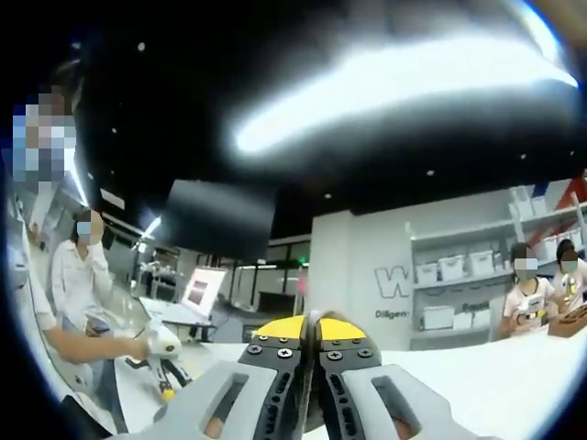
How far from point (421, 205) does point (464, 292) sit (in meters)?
1.474

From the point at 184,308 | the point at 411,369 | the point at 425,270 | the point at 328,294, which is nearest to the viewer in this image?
the point at 411,369

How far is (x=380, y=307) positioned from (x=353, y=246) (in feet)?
3.427

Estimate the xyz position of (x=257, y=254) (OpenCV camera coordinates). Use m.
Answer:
(-0.196, 0.112, 0.801)

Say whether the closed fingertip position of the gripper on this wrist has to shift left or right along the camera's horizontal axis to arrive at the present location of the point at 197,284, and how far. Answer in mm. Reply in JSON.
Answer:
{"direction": "left", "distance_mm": 534}

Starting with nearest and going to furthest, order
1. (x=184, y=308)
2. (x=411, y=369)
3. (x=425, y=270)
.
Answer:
(x=411, y=369)
(x=184, y=308)
(x=425, y=270)

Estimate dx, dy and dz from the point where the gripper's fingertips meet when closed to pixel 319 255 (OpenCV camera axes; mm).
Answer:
(242, 384, 2966)

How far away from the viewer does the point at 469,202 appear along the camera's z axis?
2095mm

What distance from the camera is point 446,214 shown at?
90.96 inches

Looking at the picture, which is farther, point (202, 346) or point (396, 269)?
point (396, 269)

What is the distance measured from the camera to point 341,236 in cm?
304.2

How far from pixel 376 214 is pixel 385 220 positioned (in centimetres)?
18.5

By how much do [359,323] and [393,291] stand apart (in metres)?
0.655

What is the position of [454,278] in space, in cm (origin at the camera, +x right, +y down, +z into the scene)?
(159.7, 53.4, 155.8)

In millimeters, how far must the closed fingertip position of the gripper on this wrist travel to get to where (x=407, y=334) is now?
2751

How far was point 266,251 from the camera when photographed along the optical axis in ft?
2.667

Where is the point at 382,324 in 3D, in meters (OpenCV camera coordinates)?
(1.100, 1.339, 2.314)

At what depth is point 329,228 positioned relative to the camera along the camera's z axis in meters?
3.213

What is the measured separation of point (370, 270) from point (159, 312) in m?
2.680

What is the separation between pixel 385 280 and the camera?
8.341 feet

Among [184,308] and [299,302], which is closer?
[184,308]

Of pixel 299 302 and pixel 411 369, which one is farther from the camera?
pixel 299 302

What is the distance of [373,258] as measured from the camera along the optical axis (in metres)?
2.754

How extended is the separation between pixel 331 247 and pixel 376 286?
0.932m

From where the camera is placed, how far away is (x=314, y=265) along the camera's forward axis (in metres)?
3.065

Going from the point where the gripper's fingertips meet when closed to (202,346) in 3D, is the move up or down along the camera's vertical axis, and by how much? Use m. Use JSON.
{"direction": "down", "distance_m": 0.464}

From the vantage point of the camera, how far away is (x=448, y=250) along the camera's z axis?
6.779 ft
